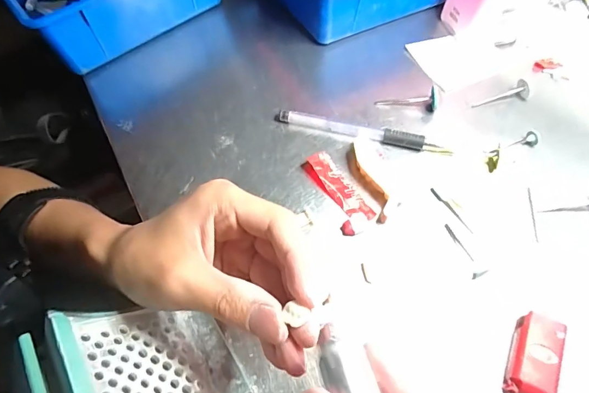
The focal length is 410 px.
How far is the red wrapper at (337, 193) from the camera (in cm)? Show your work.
Edges: (317, 153), (365, 230)
Real span parallel to the image plane ≈ 6.4 cm
Span in pixels = √((365 - 317)² + (230 - 153)²) = 91 px
Depth = focal length · real span / span in pixels = 410 · 6.4 / 91 = 28.8 cm
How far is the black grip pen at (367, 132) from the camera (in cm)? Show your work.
Edges: (276, 114), (451, 149)
Real span parallel to the image plane ≈ 13.6 cm
Span in pixels = √((451 - 276)² + (149 - 114)²) = 178 px
Depth = focal length · real span / span in pixels = 410 · 13.6 / 178 = 31.3 cm
